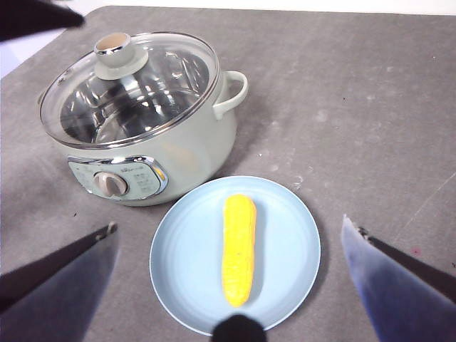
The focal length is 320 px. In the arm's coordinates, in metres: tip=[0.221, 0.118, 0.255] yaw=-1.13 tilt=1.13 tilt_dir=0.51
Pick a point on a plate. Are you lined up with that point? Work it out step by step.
Plate: pixel (285, 249)
Going straight down, the gripper lands: below the image
Gap right in the image ≈ 0.031 m
Gap up in the image ≈ 0.117 m
Image right, in the arm's axes = (cos(yaw), sin(yaw)) = (cos(-1.13), sin(-1.13)) = (0.427, -0.904)
Image up, in the arm's axes = (-sin(yaw), cos(yaw)) = (0.904, 0.427)
Move = gap right × image right + gap up × image up = 0.031 × (0.427, -0.904) + 0.117 × (0.904, 0.427) = (0.119, 0.022) m
Target = tip + move = (0.221, 0.118) + (0.119, 0.022) = (0.340, 0.140) m
Length of the move = √(0.119² + 0.022²) = 0.121 m
Lined up (within 0.02 m)? 0.121 ≥ 0.02, so no
